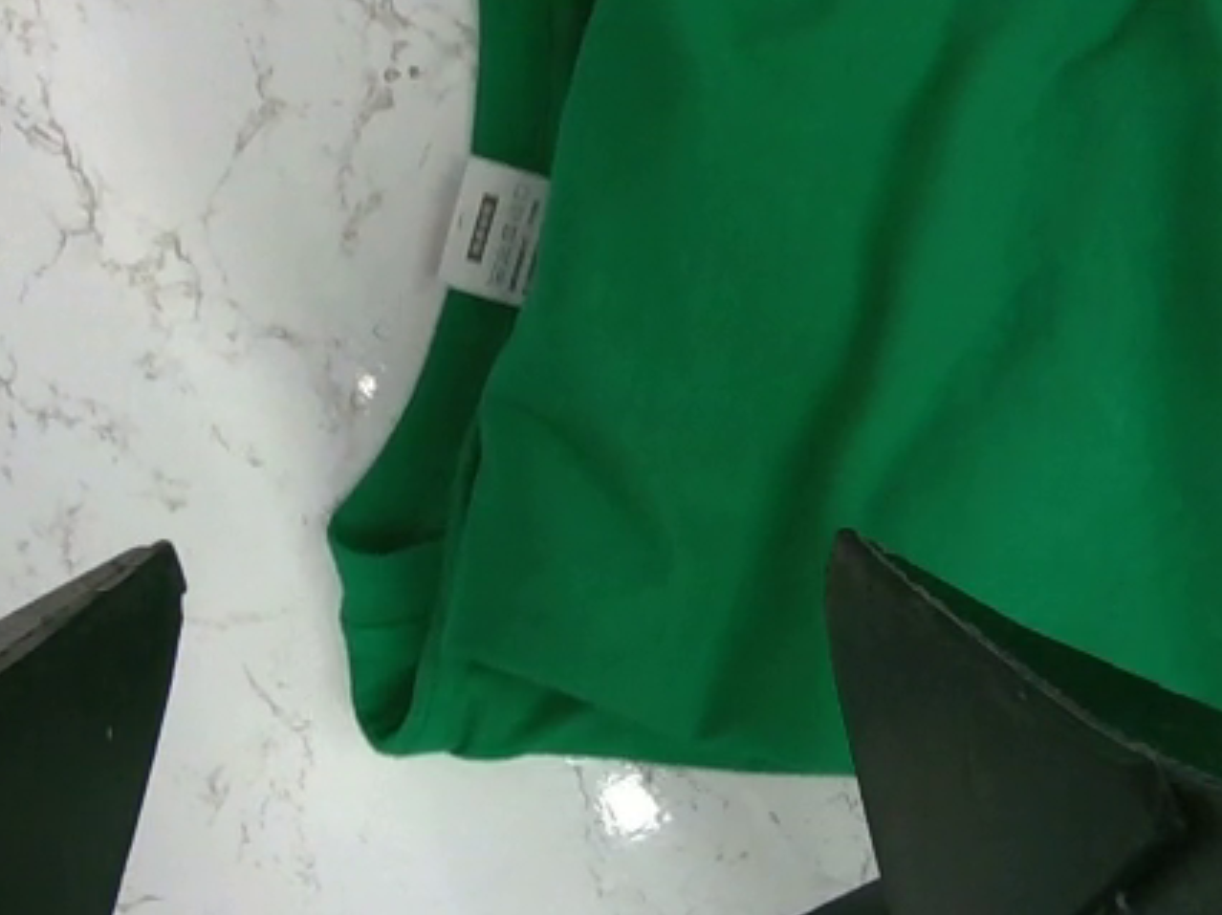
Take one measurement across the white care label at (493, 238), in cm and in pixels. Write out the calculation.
True size ≈ 3.0 cm
Endpoints: (479, 293), (512, 171)
Size in the image = √((512 − 479)² + (293 − 171)²) = 126 px
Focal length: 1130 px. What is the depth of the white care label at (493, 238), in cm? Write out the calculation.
Depth = focal length × true size / size in the image = 1130 × 3.0 / 126 = 26.9 cm
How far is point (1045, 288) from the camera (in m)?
0.252
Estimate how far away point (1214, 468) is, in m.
0.252
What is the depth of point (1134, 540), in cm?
25.4
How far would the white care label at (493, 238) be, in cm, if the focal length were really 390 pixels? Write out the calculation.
Depth = focal length × true size / size in the image = 390 × 3.0 / 126 = 9.3 cm
